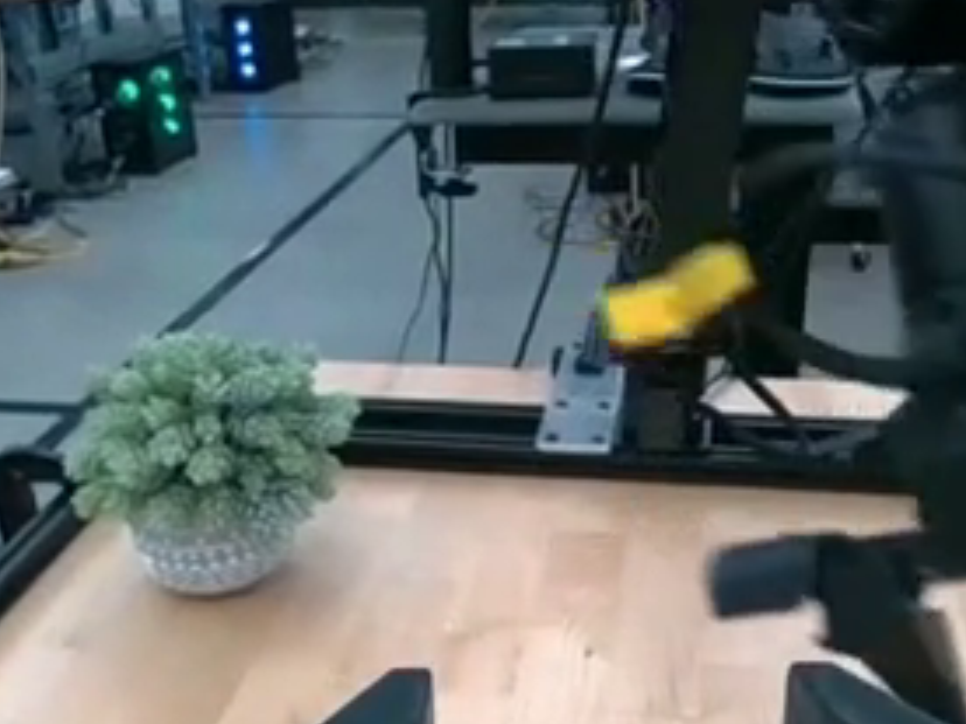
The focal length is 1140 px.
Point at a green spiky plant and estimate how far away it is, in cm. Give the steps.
Position in the image: (211, 421)
Endpoints: (88, 418), (333, 459)
Apparent size = √((333 - 88)² + (459 - 418)²) = 248 px
Real size ≈ 13.2 cm
Distance from the camera = focal length · real size / apparent size = 1140 · 13.2 / 248 = 60.7 cm
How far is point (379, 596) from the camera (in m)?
0.66
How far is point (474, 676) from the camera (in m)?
0.59
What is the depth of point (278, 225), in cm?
439.2
